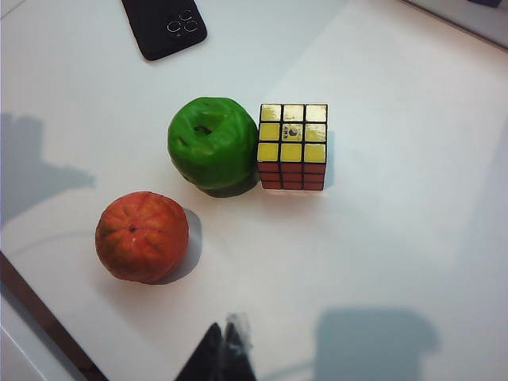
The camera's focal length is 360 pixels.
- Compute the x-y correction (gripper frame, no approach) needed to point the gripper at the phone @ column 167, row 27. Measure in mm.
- Left 106 mm, up 22 mm.
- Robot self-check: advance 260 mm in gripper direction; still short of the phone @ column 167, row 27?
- Yes.
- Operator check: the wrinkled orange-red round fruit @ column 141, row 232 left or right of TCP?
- Left.
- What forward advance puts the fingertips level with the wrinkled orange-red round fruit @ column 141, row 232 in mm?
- Around 148 mm.
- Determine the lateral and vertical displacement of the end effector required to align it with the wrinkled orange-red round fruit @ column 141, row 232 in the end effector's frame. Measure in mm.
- Left 81 mm, down 85 mm.
